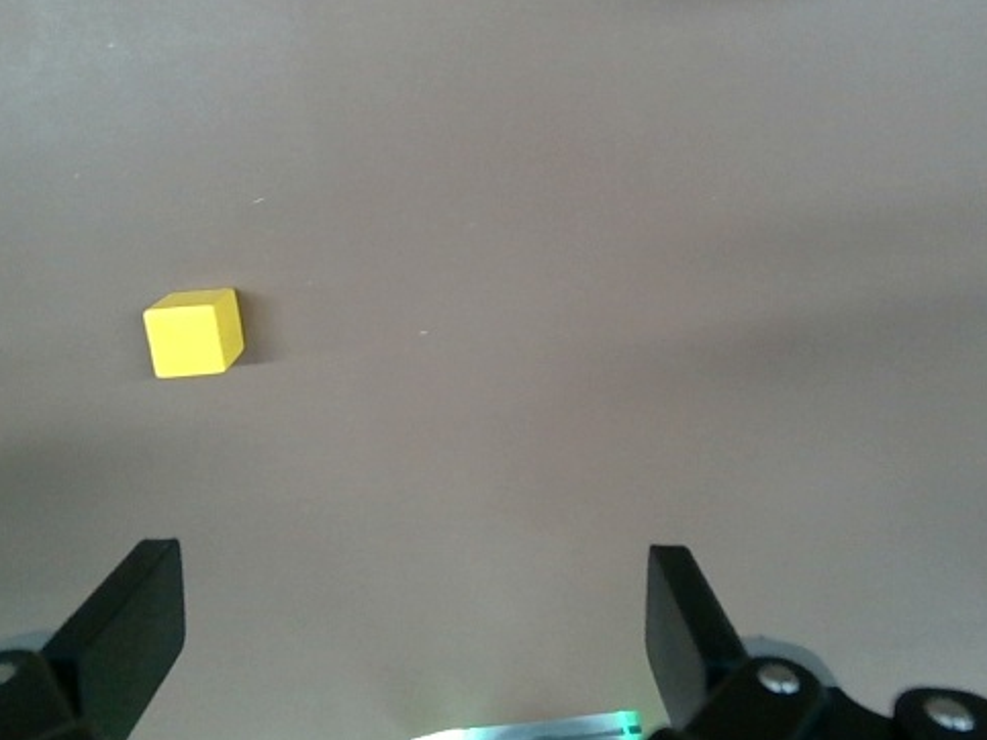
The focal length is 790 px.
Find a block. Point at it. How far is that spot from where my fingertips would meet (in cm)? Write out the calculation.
Where the fingertips would meet: at (423, 565), depth ≈ 16.4 cm
Block: at (195, 334), depth ≈ 53.6 cm
Ahead = object depth - fingertip depth = 53.6 - 16.4 = 37.2 cm
Right of the fingertips ≈ -17.9 cm
Down from the fingertips ≈ -2.1 cm
Distance = √(ahead² + right² + down²) = √(37.2² + (-17.9)² + (-2.1)²) = 41.3 cm
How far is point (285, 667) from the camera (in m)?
0.655
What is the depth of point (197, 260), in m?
0.576
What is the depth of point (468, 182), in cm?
56.1
